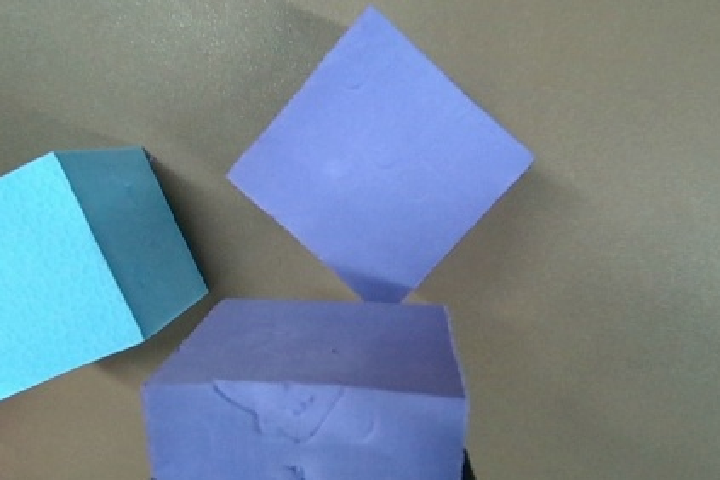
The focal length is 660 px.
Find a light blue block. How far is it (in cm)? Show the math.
Pixel: (57, 266)
Edge pixels: (6, 173), (94, 360)
Size in pixels = √((94 − 6)² + (360 − 173)²) = 207 px
True size ≈ 5.9 cm
Distance = focal length × true size ÷ size in pixels = 660 × 5.9 ÷ 207 = 18.8 cm
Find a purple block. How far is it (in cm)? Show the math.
Pixel: (378, 167)
Edge pixels: (304, 245), (452, 83)
Size in pixels = √((452 − 304)² + (245 − 83)²) = 219 px
True size ≈ 5.9 cm
Distance = focal length × true size ÷ size in pixels = 660 × 5.9 ÷ 219 = 17.8 cm
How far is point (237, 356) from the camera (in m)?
0.130
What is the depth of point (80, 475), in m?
0.268
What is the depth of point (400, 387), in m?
0.119
